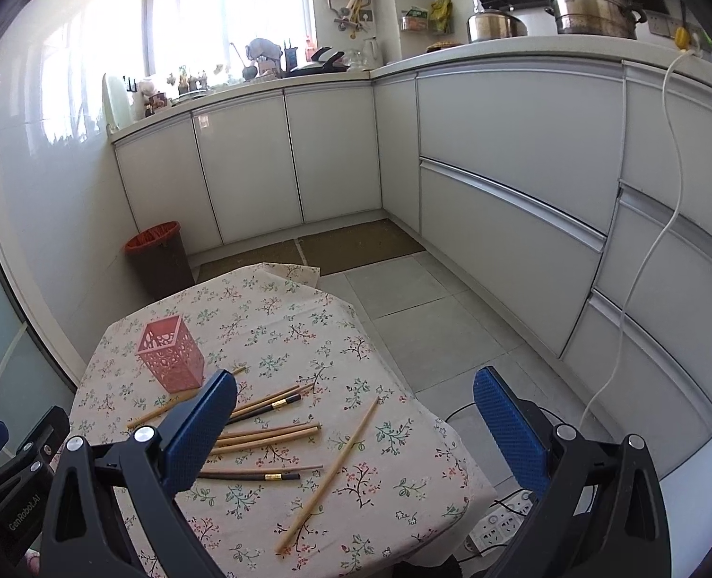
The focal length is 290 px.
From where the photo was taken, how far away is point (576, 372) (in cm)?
51.4

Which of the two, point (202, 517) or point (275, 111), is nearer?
point (202, 517)

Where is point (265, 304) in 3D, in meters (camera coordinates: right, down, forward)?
(-0.183, 0.031, 0.573)

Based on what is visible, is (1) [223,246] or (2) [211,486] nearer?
(2) [211,486]

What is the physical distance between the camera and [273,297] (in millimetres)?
586

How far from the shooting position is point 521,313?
2.274 ft

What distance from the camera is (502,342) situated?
75.7 centimetres

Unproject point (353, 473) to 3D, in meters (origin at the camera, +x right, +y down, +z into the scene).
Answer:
(-0.002, 0.211, 0.285)

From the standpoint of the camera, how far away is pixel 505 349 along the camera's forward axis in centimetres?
73.3

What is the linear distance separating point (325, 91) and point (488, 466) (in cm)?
141.1

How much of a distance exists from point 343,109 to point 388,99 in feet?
0.700

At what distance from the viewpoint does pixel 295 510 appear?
0.814 ft

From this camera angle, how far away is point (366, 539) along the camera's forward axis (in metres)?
0.217

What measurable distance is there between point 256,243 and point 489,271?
1.060m

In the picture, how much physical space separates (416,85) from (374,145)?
46.9 centimetres

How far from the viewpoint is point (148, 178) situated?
0.976 meters

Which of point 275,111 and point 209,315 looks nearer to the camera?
point 209,315

